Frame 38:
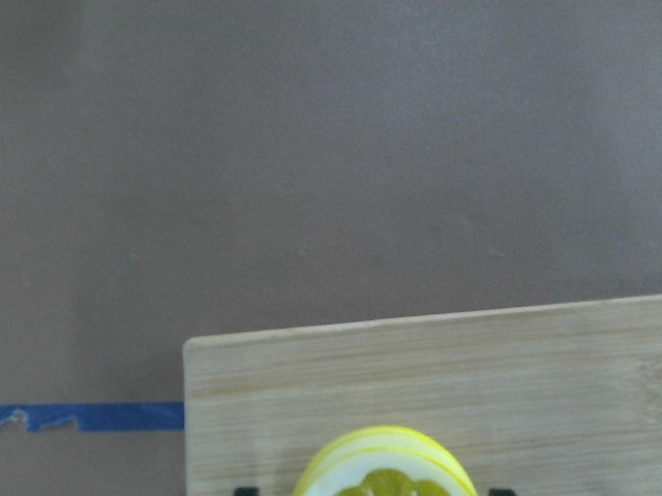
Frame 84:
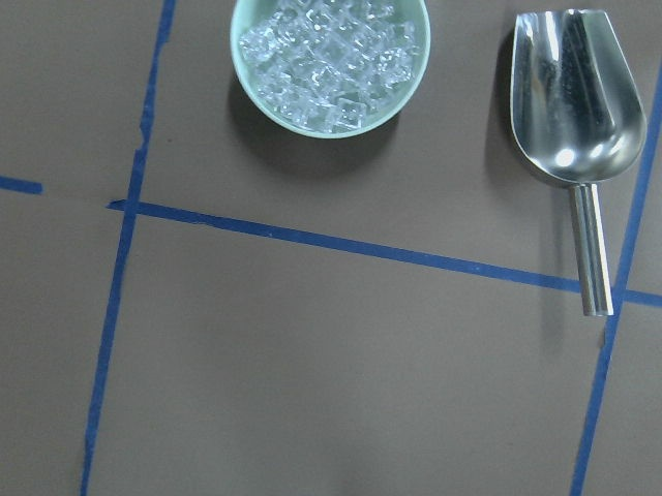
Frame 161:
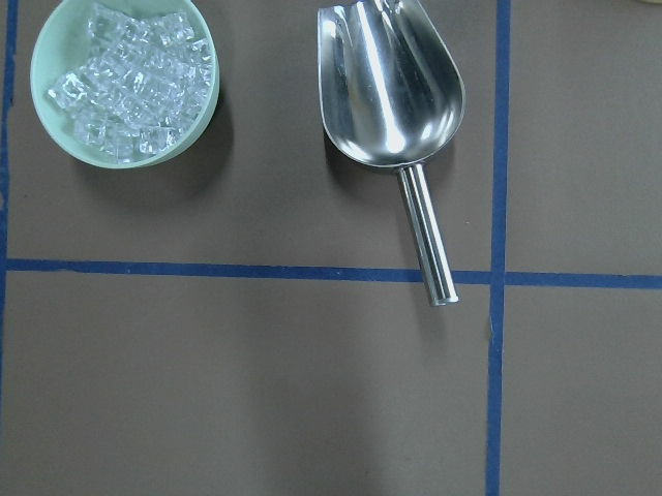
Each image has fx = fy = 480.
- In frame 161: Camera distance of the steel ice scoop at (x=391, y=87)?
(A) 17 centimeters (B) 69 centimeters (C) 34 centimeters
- C
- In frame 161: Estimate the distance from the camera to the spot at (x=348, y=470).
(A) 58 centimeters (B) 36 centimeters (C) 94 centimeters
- B
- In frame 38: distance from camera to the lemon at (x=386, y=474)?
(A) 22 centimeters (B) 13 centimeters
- B
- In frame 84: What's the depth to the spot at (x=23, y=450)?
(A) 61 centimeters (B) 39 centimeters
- B
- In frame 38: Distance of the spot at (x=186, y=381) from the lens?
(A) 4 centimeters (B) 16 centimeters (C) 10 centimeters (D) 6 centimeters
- B
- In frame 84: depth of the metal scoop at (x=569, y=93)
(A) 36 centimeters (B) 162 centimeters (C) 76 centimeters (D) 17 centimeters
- A
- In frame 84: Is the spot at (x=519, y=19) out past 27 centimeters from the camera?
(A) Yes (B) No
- A
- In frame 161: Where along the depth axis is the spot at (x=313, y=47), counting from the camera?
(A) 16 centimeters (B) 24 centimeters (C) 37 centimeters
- C
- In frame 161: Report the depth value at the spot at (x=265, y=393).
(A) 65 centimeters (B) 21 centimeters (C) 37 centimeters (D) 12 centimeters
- C
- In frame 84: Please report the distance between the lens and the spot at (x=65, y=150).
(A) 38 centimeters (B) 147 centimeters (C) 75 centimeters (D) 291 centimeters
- A
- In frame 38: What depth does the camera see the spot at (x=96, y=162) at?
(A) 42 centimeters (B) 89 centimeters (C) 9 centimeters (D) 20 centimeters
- D
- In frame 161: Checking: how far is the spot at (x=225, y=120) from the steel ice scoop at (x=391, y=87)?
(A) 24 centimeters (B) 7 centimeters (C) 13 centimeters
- C
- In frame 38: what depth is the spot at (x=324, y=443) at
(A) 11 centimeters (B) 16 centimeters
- B
